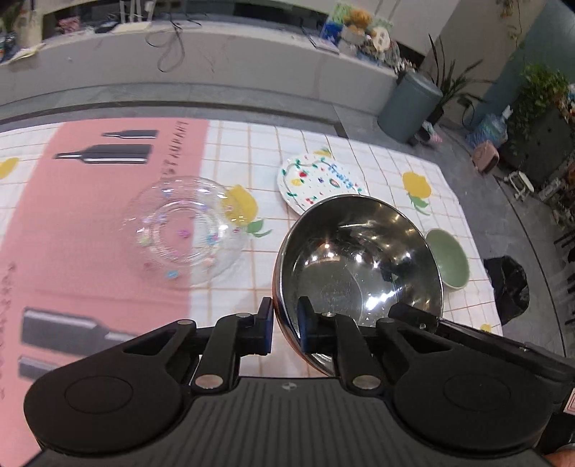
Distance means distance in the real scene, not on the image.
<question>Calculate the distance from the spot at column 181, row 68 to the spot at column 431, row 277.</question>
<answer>Somewhere around 53.6 inches.</answer>
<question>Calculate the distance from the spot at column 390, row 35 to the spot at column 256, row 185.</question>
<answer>Roughly 61.5 inches in a straight line.</answer>
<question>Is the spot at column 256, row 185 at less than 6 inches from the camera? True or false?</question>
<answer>false</answer>
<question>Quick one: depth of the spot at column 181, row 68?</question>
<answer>It's about 40.4 inches away.</answer>
